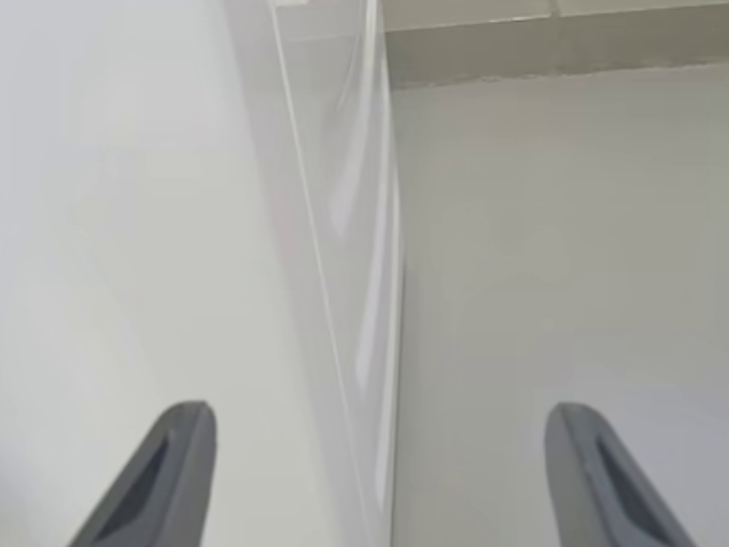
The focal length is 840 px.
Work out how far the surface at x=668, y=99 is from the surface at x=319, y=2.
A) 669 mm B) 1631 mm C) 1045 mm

A

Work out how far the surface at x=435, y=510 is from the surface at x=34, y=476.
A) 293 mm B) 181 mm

A

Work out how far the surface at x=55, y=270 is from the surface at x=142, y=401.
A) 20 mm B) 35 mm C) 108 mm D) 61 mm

D

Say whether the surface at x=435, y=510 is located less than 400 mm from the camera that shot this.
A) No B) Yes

A

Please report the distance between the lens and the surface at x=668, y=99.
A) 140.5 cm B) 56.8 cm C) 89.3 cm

C

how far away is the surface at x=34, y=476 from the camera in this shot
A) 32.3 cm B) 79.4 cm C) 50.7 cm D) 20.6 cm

A

